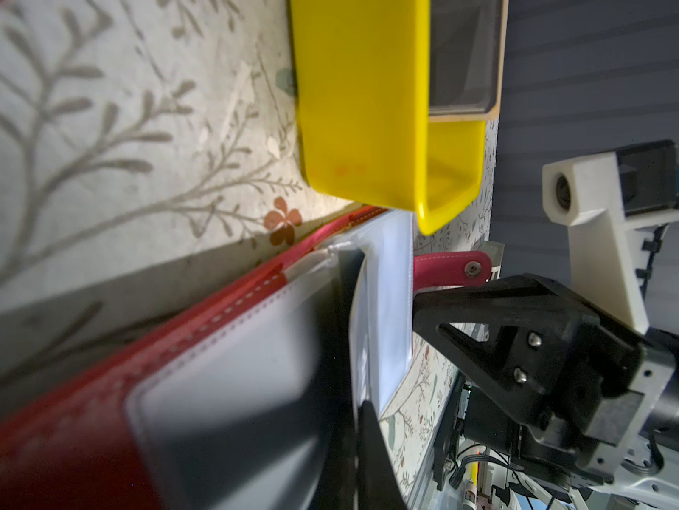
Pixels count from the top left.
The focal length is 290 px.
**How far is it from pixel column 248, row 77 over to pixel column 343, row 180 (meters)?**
0.032

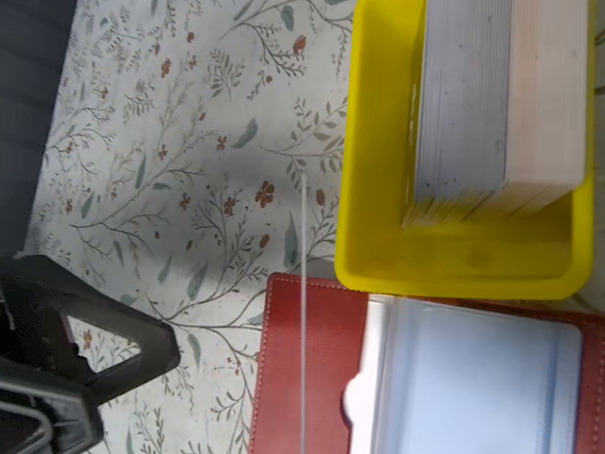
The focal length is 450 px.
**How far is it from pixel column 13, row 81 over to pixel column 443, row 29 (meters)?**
0.656

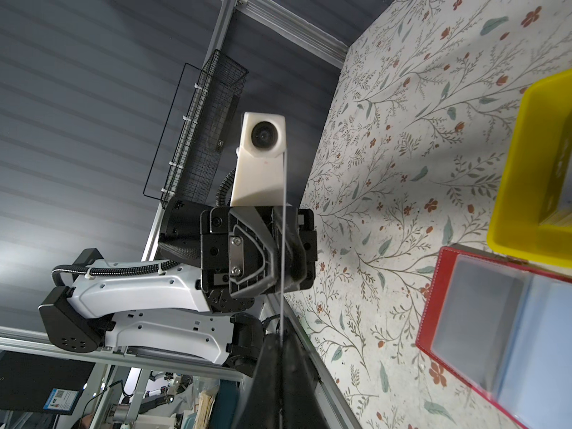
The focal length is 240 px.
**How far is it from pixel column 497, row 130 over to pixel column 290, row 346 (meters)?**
0.297

